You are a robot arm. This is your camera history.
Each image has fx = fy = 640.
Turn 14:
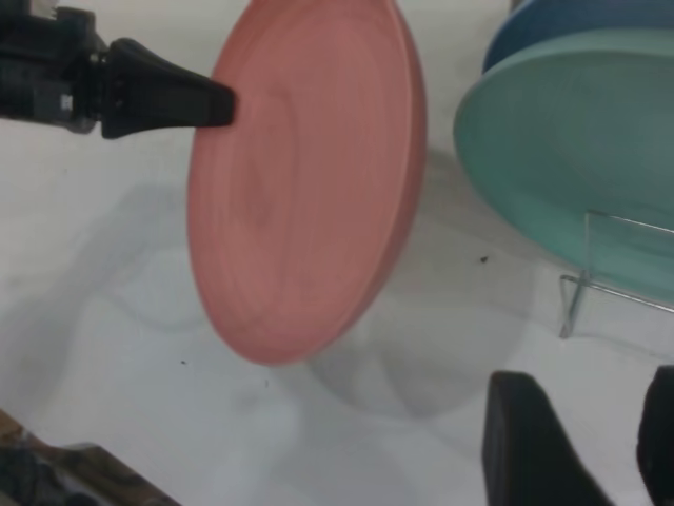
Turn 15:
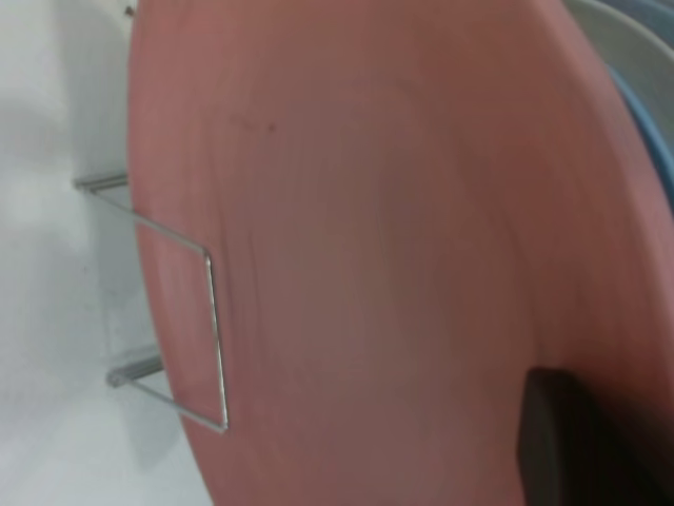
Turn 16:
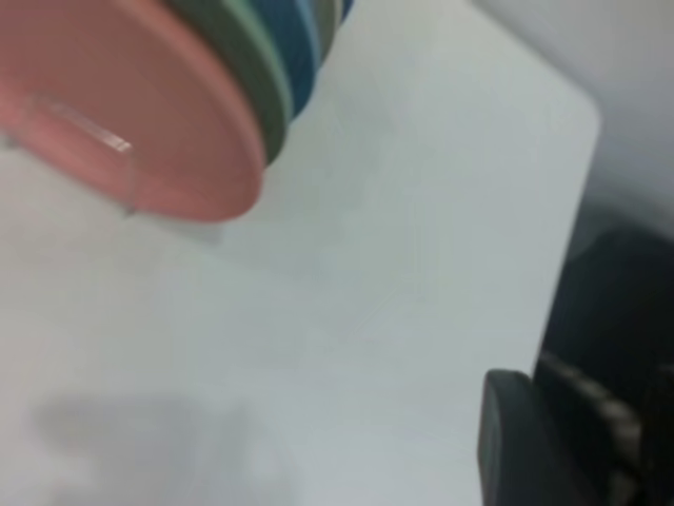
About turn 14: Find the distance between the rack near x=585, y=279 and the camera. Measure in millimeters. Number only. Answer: 395
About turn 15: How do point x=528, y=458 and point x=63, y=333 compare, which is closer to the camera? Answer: point x=528, y=458
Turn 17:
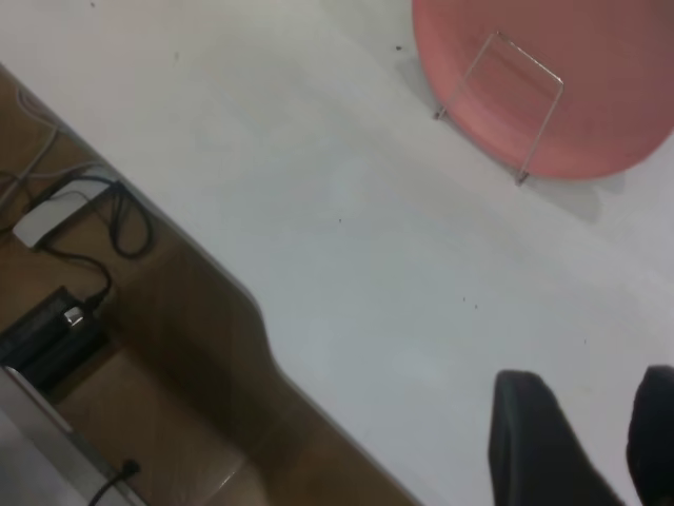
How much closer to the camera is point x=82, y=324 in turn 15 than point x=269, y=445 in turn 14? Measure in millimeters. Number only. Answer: 176
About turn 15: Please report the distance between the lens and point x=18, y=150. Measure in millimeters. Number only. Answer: 248
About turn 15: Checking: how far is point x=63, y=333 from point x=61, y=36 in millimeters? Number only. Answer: 119
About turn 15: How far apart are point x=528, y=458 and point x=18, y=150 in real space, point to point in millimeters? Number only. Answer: 217
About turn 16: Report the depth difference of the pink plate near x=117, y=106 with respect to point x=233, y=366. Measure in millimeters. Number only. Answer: -90
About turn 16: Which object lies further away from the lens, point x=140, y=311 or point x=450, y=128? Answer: point x=450, y=128
